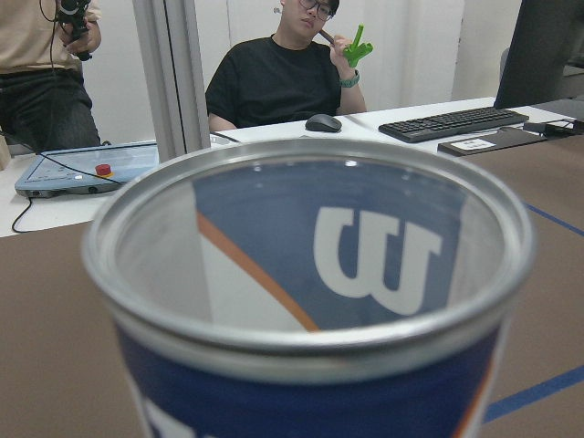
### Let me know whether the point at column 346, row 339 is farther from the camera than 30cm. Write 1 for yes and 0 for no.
0

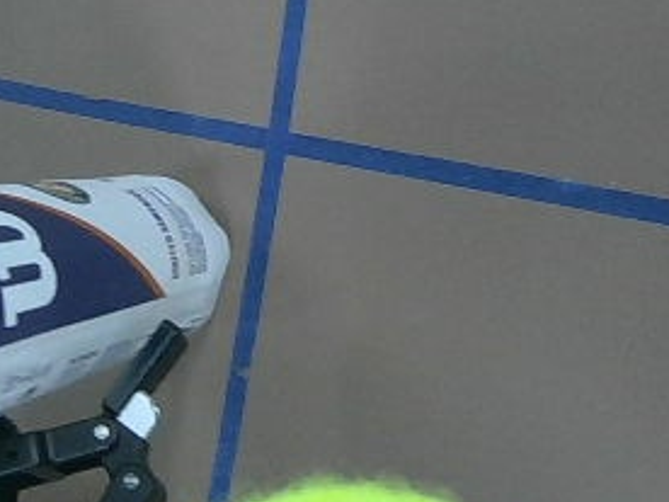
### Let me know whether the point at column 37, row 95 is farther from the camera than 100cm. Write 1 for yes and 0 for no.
0

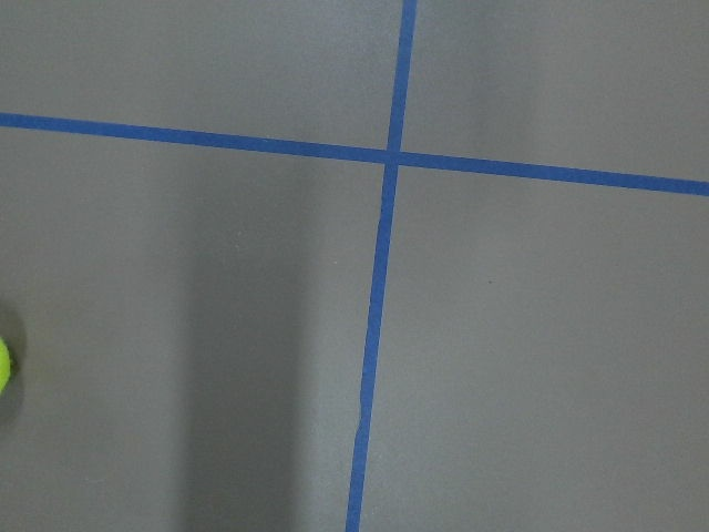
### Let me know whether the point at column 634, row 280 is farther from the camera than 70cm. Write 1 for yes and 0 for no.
0

